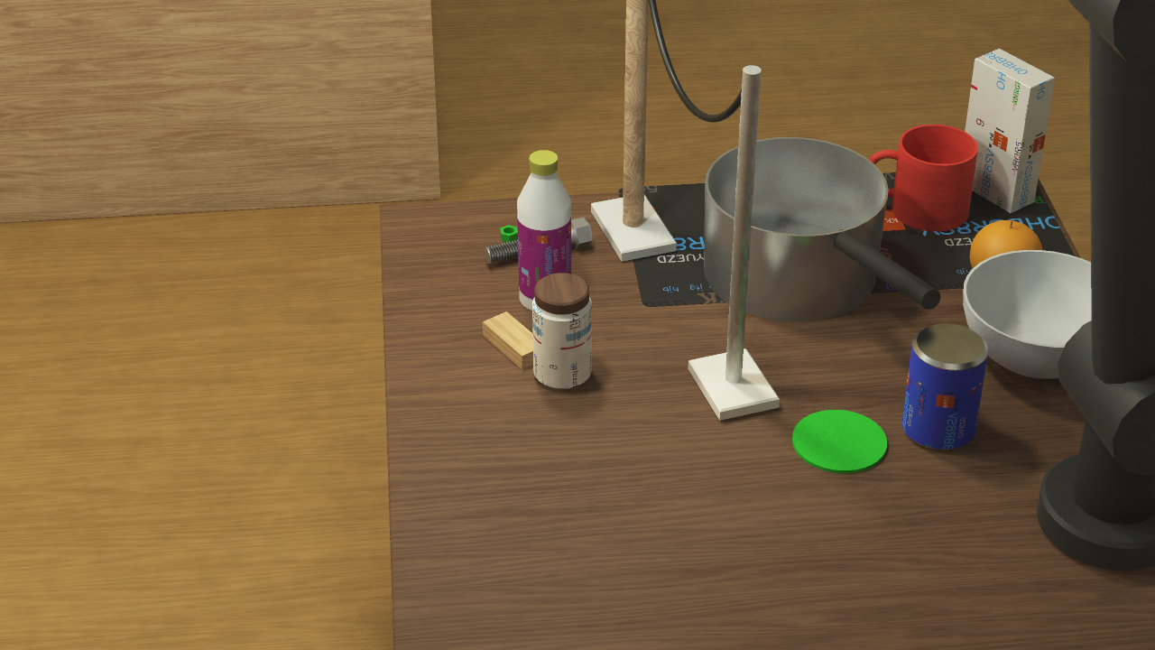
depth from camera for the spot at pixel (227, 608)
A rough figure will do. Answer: around 2.7 metres
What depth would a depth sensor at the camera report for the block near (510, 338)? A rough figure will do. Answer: around 2.1 metres
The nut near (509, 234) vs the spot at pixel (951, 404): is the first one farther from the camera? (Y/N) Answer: Y
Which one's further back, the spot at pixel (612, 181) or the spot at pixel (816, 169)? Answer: the spot at pixel (612, 181)
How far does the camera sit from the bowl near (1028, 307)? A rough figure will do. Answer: around 2.1 metres
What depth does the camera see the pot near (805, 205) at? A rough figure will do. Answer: around 2.3 metres
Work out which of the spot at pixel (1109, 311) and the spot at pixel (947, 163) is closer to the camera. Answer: the spot at pixel (1109, 311)
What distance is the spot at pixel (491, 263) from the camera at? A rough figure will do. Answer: around 2.2 metres
